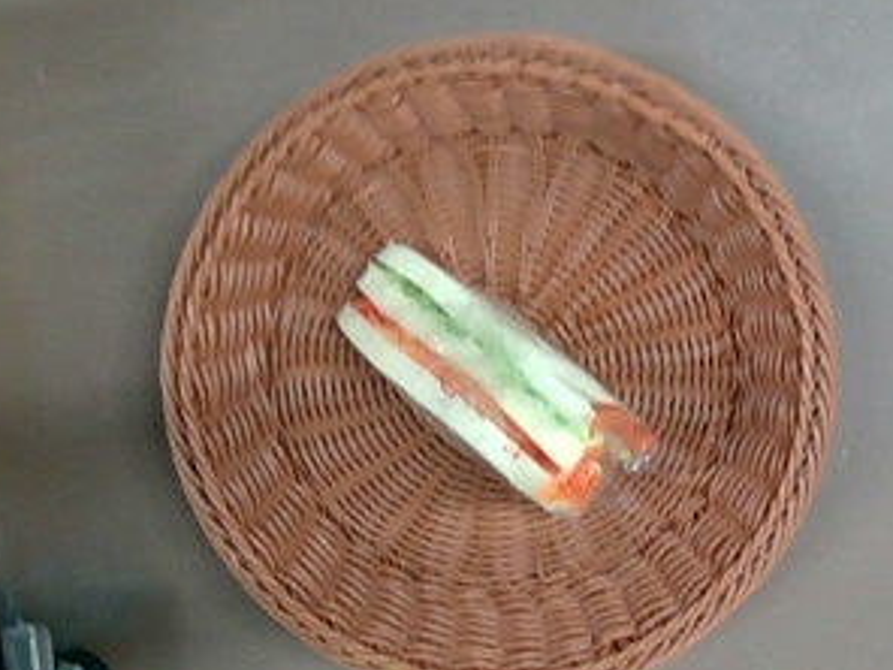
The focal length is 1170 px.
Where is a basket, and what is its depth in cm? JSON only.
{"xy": [294, 550], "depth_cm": 54.4}
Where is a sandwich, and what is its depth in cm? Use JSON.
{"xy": [499, 378], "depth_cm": 46.2}
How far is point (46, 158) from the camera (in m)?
0.542
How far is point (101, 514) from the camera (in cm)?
57.5
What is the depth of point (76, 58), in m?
0.534
